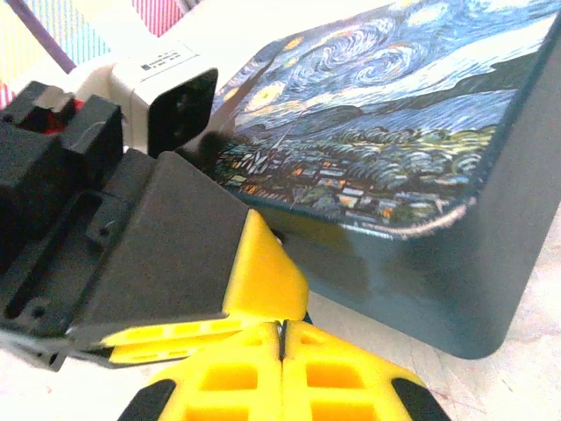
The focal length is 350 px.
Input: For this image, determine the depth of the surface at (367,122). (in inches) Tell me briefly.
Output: Depth: 4.5 in.
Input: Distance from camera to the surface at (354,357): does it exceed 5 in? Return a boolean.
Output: false
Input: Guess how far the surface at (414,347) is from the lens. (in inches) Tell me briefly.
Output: Somewhere near 6.0 in.
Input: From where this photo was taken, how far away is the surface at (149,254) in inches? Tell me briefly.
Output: It's about 3.7 in away.
